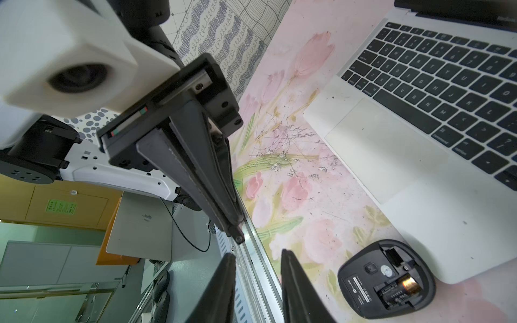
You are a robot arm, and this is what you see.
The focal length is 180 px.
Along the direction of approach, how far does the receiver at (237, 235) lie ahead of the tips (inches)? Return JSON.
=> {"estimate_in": 1.0}
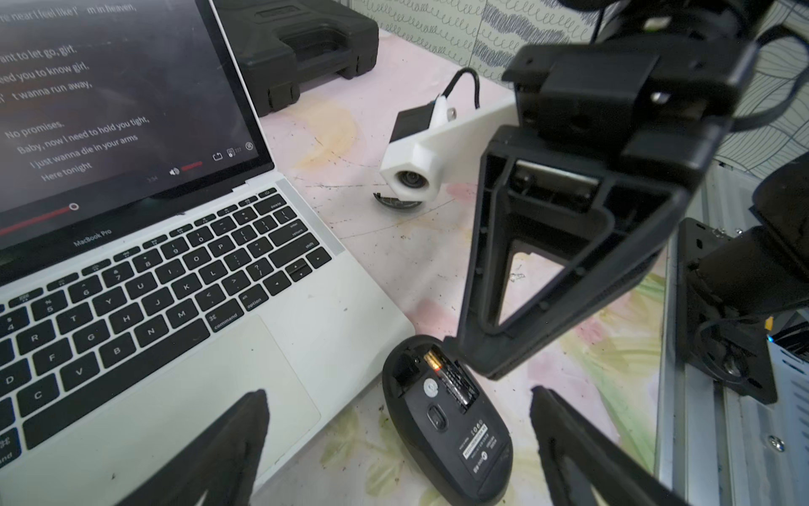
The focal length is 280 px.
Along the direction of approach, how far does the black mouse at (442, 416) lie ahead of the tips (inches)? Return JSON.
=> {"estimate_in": 1.8}
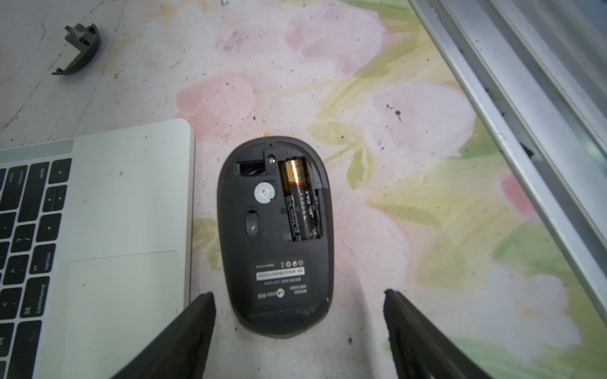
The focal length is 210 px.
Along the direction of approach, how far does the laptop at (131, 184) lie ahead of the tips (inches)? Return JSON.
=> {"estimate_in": 2.6}
